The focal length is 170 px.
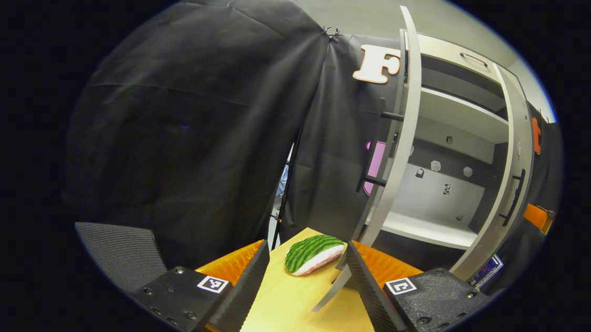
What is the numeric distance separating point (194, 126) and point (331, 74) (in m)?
0.745

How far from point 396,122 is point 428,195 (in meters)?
0.414

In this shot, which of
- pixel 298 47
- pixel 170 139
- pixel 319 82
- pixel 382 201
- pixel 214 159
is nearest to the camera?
pixel 382 201

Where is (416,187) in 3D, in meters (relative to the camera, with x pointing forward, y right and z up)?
(0.535, 0.472, -0.091)

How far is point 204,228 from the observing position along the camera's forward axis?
0.490m

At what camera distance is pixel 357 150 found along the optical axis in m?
0.734

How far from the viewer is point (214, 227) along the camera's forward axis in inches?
20.43

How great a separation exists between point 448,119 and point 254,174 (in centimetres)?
79.7

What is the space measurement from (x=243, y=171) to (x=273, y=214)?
0.414 m

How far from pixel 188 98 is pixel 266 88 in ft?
0.962

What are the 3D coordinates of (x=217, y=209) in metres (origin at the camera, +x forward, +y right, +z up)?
(0.524, -0.272, -0.166)

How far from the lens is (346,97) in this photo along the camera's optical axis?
0.758 metres

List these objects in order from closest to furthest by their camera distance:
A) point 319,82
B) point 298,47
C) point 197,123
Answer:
point 197,123 < point 298,47 < point 319,82

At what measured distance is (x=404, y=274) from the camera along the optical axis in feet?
0.221

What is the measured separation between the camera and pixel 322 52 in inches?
29.88

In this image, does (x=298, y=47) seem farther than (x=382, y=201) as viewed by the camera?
Yes

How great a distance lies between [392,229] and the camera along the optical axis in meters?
0.340

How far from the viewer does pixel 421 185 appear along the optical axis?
1.715 ft

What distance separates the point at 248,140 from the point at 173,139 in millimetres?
264

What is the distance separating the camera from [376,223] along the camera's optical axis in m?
0.164

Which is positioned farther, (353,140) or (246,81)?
(353,140)

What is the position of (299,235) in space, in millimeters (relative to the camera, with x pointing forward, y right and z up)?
(777, 16, -397)
